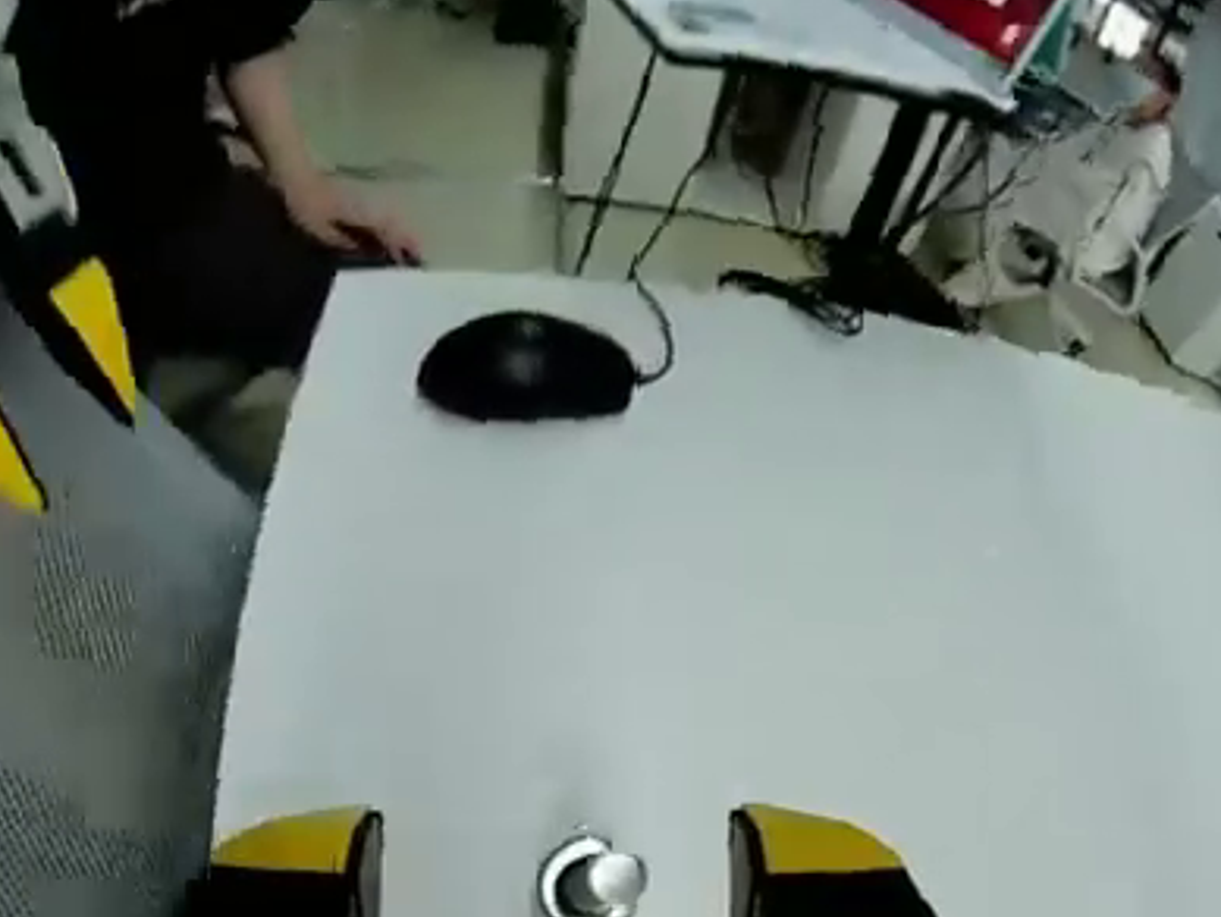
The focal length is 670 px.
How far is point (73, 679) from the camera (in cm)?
21.1
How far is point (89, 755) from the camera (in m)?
0.209
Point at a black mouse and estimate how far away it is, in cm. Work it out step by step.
Position in the image: (503, 368)
Endpoints: (422, 365), (632, 365)
Size in the image = 632 - 422 = 210 px
True size ≈ 11.1 cm
Distance = focal length × true size / size in the image = 670 × 11.1 / 210 = 35.4 cm
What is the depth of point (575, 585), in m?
0.293
